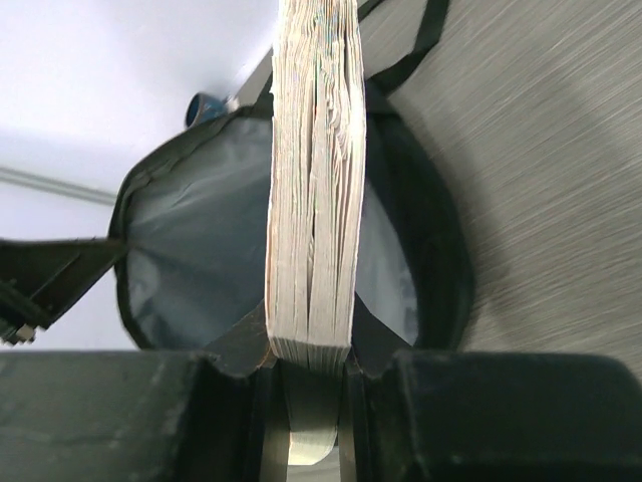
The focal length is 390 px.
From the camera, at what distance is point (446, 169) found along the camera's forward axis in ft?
1.241

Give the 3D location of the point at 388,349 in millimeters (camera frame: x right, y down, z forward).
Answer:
(14, 23, 82)

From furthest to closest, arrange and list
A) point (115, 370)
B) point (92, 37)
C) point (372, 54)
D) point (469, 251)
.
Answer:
1. point (92, 37)
2. point (372, 54)
3. point (469, 251)
4. point (115, 370)

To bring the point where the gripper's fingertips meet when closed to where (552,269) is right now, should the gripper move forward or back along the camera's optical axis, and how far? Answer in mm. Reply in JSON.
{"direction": "forward", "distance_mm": 143}

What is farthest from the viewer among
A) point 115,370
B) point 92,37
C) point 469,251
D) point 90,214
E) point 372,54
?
point 90,214

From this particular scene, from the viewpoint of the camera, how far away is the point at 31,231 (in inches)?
34.86

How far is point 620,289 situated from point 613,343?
1.42 inches

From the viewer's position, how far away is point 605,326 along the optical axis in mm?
262

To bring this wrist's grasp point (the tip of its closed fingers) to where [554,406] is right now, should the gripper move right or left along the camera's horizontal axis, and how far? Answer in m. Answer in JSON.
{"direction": "right", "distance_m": 0.022}

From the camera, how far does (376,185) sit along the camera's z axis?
15.06 inches

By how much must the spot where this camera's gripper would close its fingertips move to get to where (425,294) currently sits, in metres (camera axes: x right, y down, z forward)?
(0.094, 0.030, 0.198)

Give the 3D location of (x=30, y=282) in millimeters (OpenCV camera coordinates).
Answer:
(-210, 30, 280)

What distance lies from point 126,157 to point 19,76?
0.259m

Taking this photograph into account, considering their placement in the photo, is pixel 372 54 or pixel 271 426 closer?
pixel 271 426

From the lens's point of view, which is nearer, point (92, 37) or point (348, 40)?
point (348, 40)

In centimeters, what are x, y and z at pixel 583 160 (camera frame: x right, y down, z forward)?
(19.4, -6.0, 28.9)

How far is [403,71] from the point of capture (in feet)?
1.442

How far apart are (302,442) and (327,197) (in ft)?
0.231

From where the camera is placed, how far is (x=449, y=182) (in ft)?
1.226

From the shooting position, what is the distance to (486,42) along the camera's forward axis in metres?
0.370

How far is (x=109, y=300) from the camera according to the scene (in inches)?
36.40

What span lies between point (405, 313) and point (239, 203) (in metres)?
0.179

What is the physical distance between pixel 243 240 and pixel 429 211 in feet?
0.555

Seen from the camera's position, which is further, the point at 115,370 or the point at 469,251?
the point at 469,251

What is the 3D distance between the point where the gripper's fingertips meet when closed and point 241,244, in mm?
208

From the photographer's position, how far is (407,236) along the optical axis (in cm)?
36.9

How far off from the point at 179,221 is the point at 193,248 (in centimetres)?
2.7
